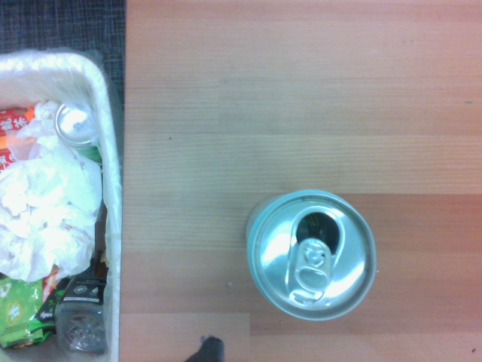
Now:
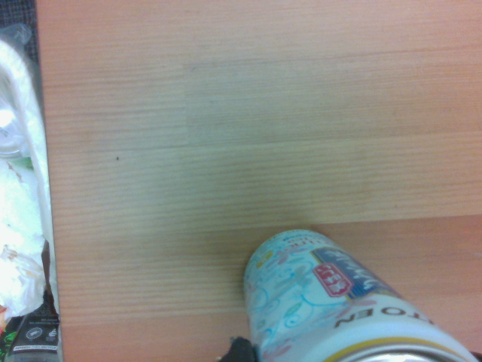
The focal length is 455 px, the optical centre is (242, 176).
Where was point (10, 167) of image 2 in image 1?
[75, 157]
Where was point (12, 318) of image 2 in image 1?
[61, 279]
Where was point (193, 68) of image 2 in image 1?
[225, 81]
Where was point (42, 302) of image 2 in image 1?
[89, 265]
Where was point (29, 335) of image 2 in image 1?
[76, 290]
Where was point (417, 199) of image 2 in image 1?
[375, 180]
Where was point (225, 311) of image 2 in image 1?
[236, 249]
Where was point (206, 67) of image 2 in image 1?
[234, 81]
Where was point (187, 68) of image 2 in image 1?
[221, 81]
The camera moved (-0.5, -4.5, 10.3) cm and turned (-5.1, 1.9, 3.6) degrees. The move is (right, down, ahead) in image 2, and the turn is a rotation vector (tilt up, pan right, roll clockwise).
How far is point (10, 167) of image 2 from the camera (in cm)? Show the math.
Match in image 1: (75, 157)
Lens distortion: small
Corrected for the turn = (75, 157) rotated by (5.1, -1.9, -3.6) degrees = (54, 127)
Shift in x = 54 - 10 = 44 px
Pixels from centre = 54 - 242 = -188 px
Depth = (focal length · move right - pixels from centre · move ahead) / shift = (455 · (-0.5) - (-188) · 10.3) / 44 = (-227.5 - (-1936.4)) / 44 = 1708.9 / 44 = 38.8 cm
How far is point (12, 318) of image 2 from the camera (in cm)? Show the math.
Match in image 1: (61, 279)
Lens distortion: small
Corrected for the turn = (61, 279) rotated by (5.1, -1.9, -3.6) degrees = (52, 250)
Shift in y = 250 - 318 = -68 px
Pixels from centre = 250 - 176 = 74 px
Depth = (focal length · move down - pixels from centre · move ahead) / shift = (455 · (-4.5) - 74 · 10.3) / (-68) = (-2047.5 - 762.2) / (-68) = -2809.7 / (-68) = 41.3 cm
